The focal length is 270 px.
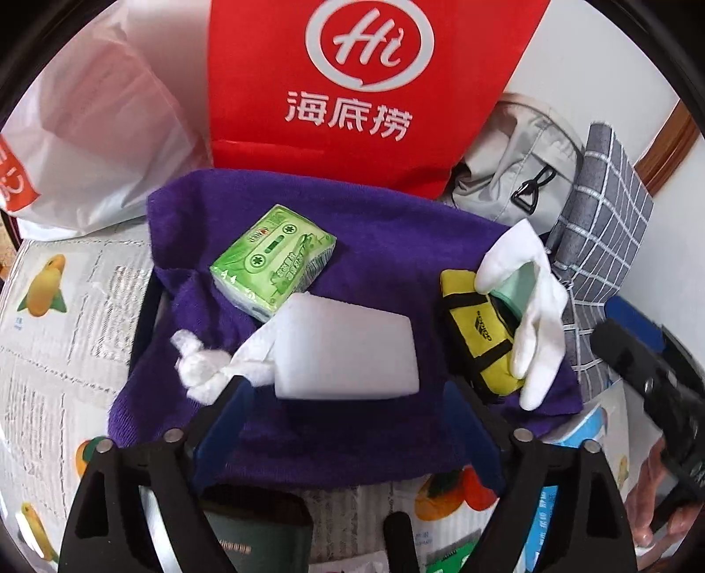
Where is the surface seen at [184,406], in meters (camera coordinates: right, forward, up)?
(-0.092, 0.125, -0.056)

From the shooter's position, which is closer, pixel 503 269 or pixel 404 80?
pixel 404 80

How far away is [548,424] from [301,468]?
18.3 centimetres

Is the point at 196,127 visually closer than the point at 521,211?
Yes

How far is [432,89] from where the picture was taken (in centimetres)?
14.5

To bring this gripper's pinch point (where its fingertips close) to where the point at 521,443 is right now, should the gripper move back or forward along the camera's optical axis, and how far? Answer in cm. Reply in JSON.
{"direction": "back", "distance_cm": 6.8}

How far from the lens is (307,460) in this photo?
12.4 cm

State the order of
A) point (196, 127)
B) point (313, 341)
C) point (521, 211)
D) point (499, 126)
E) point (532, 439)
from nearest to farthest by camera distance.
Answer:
1. point (532, 439)
2. point (313, 341)
3. point (196, 127)
4. point (499, 126)
5. point (521, 211)

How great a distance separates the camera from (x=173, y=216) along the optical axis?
0.152 meters

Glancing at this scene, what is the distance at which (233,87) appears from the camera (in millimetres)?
137

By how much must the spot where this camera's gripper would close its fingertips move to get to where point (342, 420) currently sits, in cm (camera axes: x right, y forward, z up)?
(-0.3, 2.5, -3.5)

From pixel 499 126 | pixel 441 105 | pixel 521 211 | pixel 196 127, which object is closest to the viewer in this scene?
pixel 441 105

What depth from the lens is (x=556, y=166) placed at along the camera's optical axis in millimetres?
193

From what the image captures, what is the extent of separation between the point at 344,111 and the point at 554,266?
25.1cm

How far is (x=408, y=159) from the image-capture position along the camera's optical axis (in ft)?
0.673

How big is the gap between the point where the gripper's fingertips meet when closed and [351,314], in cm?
3.3

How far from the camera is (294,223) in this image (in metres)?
0.176

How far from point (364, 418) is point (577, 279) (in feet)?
0.956

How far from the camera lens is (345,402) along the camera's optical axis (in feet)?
0.528

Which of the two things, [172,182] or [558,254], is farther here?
[558,254]

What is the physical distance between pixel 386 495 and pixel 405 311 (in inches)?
5.32

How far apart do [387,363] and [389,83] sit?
0.190m

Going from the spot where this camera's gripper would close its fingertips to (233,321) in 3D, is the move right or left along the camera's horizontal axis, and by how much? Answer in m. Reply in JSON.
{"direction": "left", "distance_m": 0.073}

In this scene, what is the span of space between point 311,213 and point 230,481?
0.195m

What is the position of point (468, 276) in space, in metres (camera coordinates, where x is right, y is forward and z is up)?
(0.097, 0.204, 0.024)

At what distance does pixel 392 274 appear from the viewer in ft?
0.711

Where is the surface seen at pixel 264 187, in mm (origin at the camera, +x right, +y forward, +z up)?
(-65, 190, 93)
